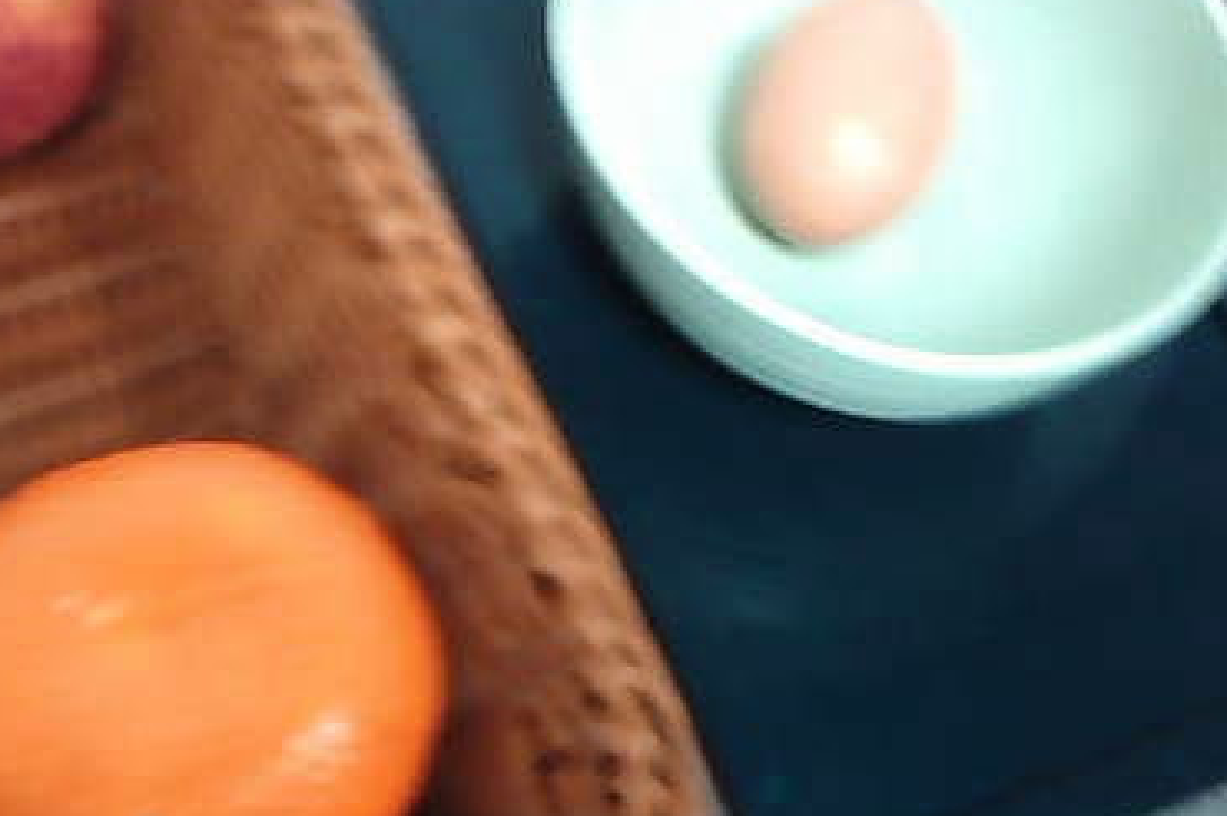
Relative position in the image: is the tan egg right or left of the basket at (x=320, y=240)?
right
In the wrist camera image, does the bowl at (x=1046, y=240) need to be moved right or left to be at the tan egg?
left
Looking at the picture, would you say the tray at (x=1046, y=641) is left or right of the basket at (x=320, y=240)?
right
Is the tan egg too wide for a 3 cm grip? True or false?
true
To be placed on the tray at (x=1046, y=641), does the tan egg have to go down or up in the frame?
down
